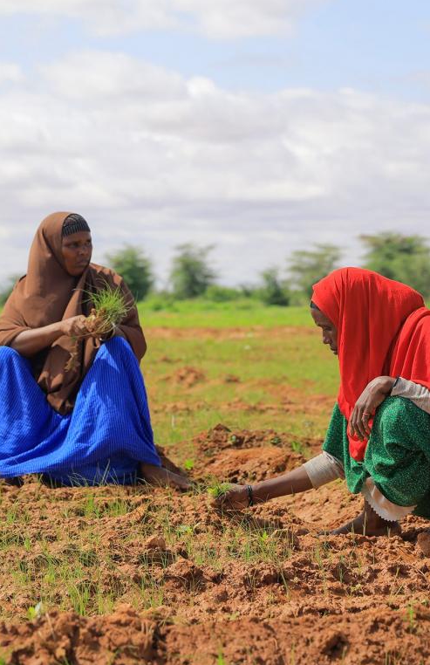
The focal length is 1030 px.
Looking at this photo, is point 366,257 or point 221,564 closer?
point 221,564

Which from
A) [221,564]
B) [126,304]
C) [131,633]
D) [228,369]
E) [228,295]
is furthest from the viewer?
[228,295]

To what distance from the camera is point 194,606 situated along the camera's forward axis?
4.05m

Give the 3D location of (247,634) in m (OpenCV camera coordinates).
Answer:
(0.11, 1.02, 3.49)

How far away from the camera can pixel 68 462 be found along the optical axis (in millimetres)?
6155

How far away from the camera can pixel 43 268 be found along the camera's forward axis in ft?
21.2

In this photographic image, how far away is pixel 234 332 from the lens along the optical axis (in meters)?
22.5

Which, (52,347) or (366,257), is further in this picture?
(366,257)

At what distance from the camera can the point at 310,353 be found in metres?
17.2

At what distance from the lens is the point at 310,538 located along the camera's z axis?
4802 mm

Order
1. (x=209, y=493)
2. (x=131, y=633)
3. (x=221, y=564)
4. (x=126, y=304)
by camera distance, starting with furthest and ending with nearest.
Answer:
(x=126, y=304), (x=209, y=493), (x=221, y=564), (x=131, y=633)

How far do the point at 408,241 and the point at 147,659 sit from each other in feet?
143

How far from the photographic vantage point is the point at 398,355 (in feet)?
15.3

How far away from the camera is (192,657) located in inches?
132

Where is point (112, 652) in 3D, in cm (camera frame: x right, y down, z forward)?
(-33, 103, 332)

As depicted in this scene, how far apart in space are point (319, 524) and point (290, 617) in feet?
6.22

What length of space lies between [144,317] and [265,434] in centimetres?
2127

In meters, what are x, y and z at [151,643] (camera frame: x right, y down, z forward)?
(-0.21, 1.02, 3.37)

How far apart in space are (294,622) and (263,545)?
1.03 metres

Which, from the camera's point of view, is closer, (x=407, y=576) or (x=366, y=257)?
(x=407, y=576)

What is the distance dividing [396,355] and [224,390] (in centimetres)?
761

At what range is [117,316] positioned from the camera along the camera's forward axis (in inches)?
240

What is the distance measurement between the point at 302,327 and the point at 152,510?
59.4 ft
